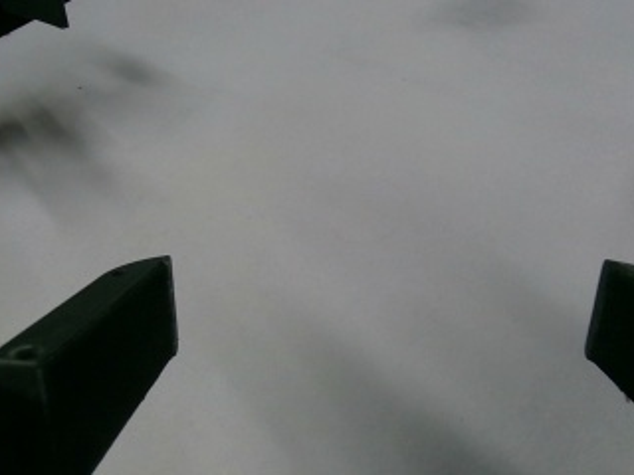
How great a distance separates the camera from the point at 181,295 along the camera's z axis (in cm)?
20.7

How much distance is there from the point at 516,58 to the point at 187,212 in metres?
0.208

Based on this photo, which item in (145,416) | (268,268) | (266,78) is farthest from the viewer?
(266,78)

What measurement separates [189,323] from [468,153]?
6.16 inches

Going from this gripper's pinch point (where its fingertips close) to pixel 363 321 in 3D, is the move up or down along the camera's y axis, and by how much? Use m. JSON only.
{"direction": "down", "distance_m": 0.028}

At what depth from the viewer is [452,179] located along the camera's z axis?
0.205m

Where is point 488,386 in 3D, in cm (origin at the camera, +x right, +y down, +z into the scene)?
(6.0, 5.2, 14.7)

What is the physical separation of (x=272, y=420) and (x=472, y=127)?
0.170 metres

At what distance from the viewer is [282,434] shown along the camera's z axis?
15.7cm

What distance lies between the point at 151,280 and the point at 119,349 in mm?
12

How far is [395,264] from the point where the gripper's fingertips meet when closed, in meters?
0.077

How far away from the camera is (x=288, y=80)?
29.1 centimetres

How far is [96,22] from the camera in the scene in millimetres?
437

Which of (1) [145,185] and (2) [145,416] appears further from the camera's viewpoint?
(1) [145,185]

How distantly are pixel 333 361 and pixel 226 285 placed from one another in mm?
65

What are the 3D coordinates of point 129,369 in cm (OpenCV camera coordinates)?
(-2.8, 2.0, 6.6)

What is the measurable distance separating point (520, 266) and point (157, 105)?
265mm

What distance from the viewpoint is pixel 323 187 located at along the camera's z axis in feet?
0.736

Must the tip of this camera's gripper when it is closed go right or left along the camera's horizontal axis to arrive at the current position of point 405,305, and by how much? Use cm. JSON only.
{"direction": "right", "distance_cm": 2.2}

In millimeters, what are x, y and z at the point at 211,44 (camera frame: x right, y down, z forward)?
(-85, -155, 349)

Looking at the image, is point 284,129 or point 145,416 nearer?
point 145,416

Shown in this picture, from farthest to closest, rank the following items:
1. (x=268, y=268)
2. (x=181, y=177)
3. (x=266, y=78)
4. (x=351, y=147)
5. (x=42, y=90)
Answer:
(x=42, y=90) > (x=266, y=78) > (x=181, y=177) > (x=351, y=147) > (x=268, y=268)

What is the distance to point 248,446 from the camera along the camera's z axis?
0.158 metres

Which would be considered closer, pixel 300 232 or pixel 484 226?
pixel 484 226

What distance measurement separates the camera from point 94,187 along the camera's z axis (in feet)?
0.905

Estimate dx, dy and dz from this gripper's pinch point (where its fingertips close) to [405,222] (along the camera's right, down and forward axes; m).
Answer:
(0.027, -0.013, 0.085)

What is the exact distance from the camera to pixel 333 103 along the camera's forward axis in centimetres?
26.3
